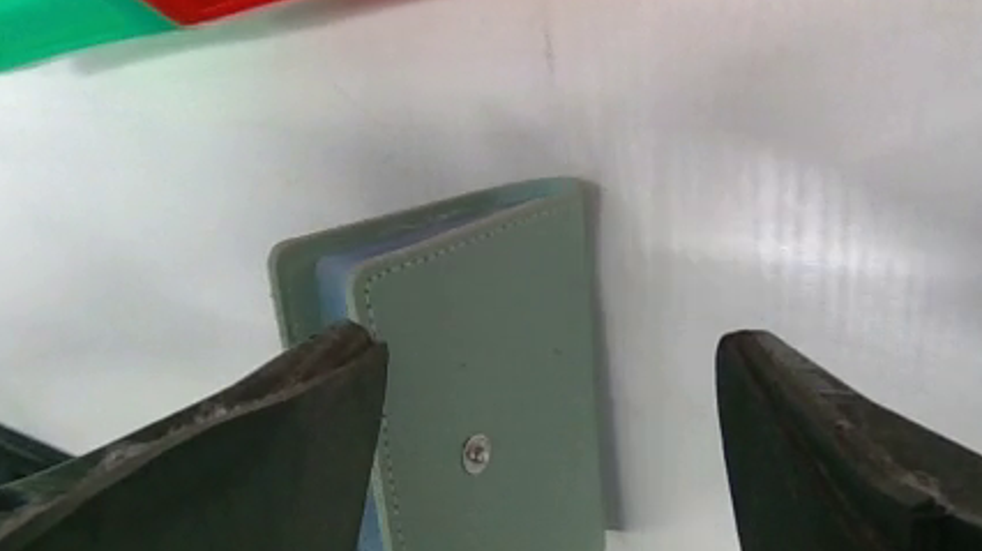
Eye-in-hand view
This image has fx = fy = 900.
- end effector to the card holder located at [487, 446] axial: 1 centimeter.
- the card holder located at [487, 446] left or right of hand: Left.
